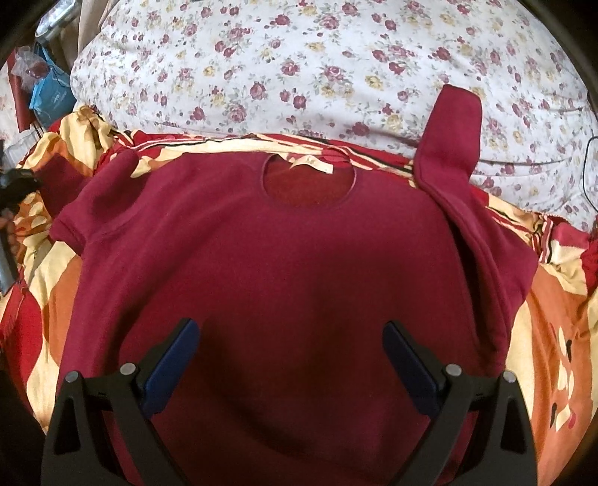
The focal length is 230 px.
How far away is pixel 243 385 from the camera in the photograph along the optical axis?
0.364 feet

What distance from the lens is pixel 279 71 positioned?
0.253 m

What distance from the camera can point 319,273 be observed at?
0.158 metres

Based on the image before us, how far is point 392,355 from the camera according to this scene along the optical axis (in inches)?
3.69

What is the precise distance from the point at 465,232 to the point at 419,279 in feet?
0.196

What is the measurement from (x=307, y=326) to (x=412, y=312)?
0.073m

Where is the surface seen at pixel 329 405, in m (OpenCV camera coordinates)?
(0.022, 0.082, 0.104)

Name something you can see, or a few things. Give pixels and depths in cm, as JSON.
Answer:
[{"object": "dark red sweater", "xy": [292, 269], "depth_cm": 16.0}, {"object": "white floral quilt", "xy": [299, 64], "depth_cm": 24.3}]

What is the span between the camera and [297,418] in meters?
0.100

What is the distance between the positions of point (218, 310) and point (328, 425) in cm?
9.6

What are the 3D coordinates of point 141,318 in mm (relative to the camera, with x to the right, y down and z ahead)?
(-100, 42, 127)

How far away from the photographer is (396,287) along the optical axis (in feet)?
0.485

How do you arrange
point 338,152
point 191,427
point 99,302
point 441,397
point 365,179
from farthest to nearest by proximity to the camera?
point 338,152
point 365,179
point 99,302
point 191,427
point 441,397

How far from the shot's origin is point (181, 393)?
10.4 centimetres

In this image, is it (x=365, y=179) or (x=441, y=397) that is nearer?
(x=441, y=397)

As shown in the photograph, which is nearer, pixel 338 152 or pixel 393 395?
pixel 393 395

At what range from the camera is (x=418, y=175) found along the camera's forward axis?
0.765 feet

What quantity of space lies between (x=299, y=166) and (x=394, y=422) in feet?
0.822
